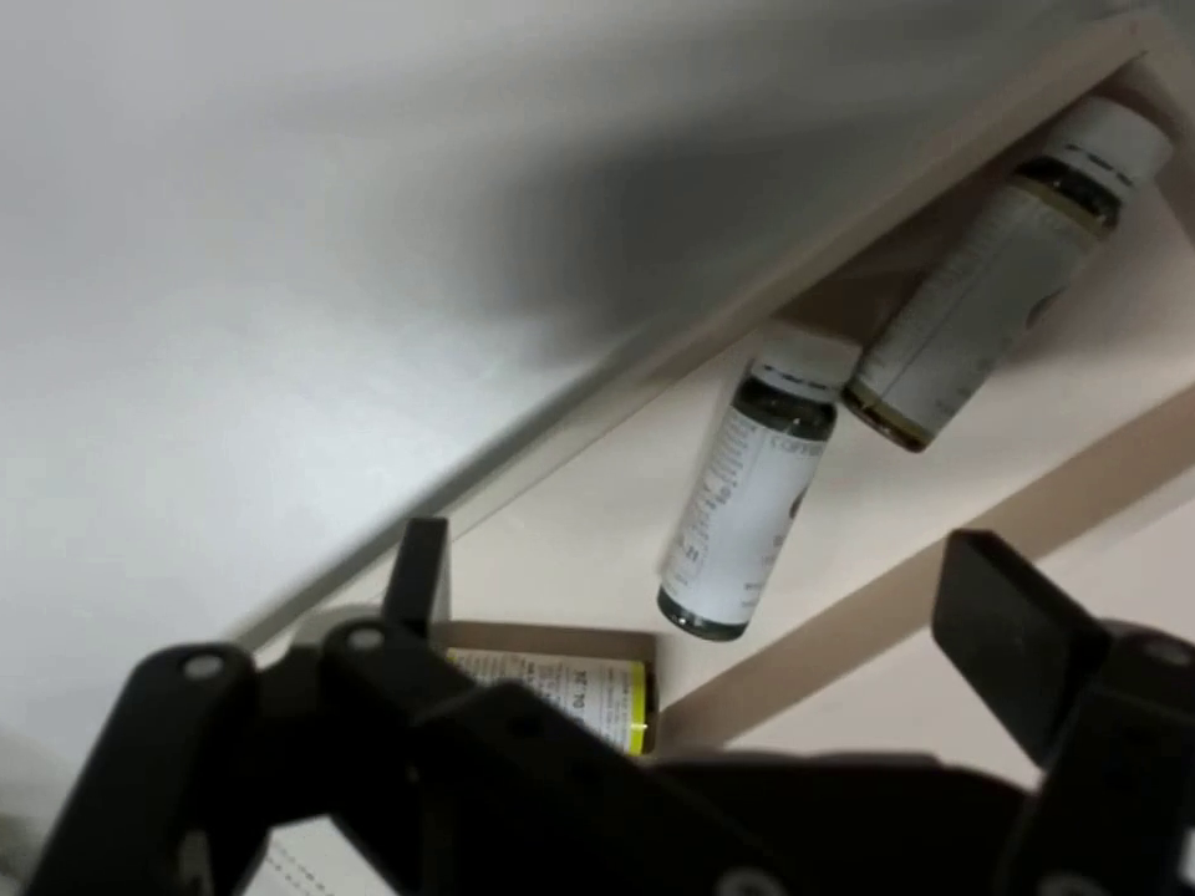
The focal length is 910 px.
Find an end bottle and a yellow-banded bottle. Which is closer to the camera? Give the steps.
End bottle: pixel (985, 299), depth ≈ 19.4 cm
Yellow-banded bottle: pixel (586, 697), depth ≈ 24.0 cm
Comparison: 19.4 < 24.0
Closer: end bottle
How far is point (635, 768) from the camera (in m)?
0.09
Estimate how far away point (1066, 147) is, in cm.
18.6
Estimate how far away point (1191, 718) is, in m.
0.10
